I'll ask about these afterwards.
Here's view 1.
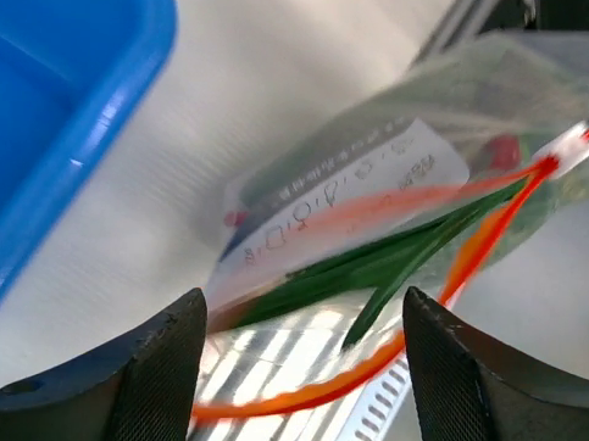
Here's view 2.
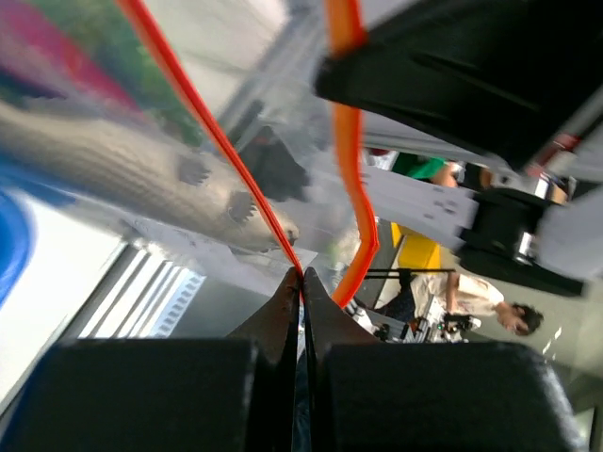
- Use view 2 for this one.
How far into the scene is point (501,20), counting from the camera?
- Approximately 11.3 cm.
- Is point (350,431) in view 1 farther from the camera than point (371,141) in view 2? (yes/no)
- No.
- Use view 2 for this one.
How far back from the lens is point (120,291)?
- Approximately 44.4 cm.
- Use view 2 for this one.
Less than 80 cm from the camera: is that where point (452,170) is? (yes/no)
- No.
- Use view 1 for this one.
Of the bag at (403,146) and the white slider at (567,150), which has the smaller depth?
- The white slider.
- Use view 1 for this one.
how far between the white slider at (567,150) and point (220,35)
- Approximately 28.3 cm.
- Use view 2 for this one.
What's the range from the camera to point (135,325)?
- Approximately 47.1 cm.
